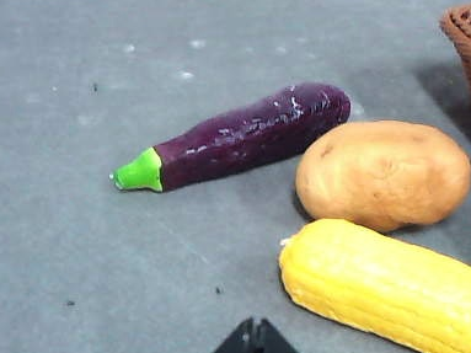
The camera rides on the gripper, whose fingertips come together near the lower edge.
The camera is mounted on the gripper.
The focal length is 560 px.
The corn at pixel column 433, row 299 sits 12 centimetres from the gripper's fingertips.
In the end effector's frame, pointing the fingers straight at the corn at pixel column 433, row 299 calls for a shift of 7 centimetres to the right and 4 centimetres down.
